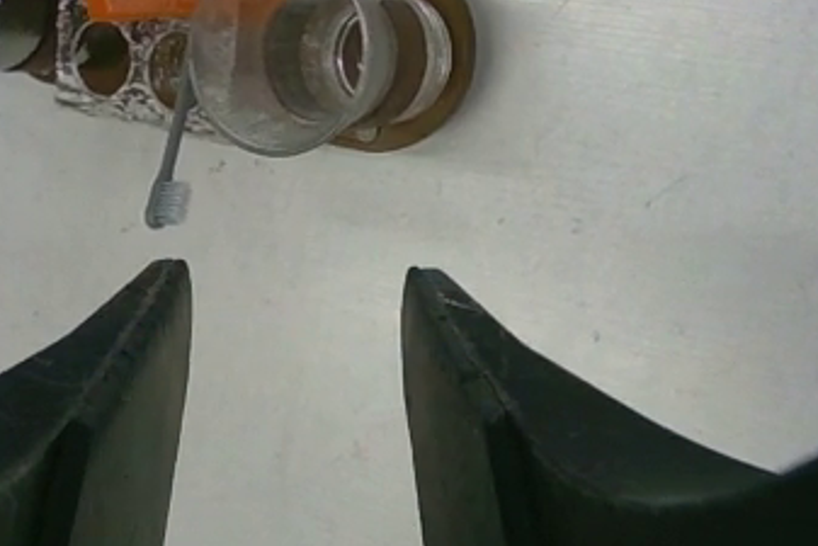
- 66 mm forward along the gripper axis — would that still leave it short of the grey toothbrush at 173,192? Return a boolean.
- True
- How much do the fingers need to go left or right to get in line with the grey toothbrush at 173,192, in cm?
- Left: 5.3 cm
